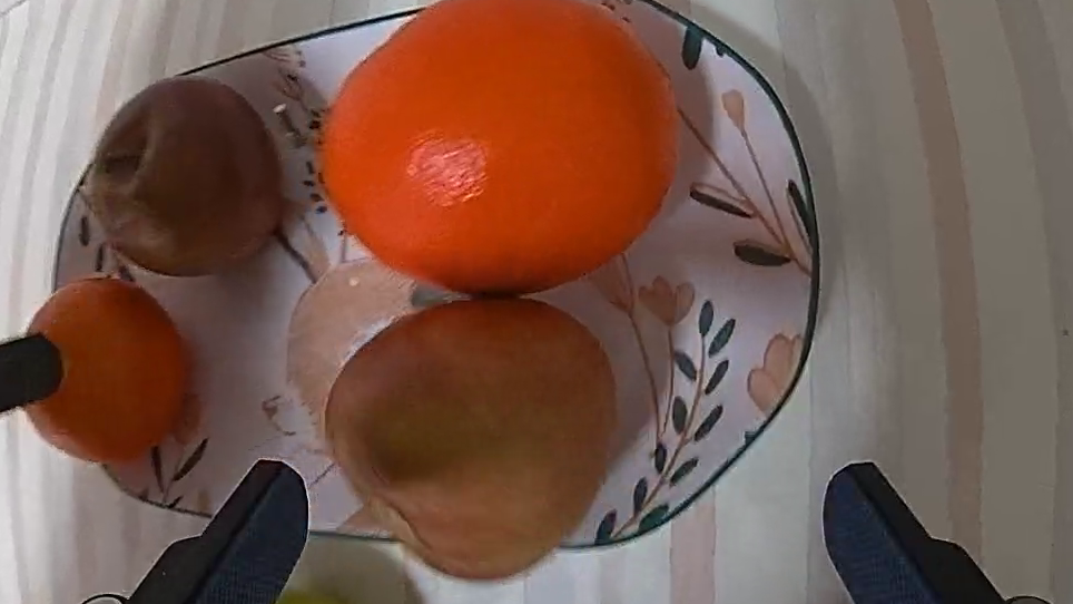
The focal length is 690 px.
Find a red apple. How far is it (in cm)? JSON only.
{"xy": [474, 431], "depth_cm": 13.3}
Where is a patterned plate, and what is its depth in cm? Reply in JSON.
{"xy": [747, 236], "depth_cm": 17.9}
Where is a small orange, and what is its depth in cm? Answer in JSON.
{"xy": [112, 370], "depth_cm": 18.3}
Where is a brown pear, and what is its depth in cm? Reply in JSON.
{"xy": [185, 175], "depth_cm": 17.3}
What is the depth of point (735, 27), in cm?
20.5
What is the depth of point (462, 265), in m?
0.148
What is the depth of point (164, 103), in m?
0.177
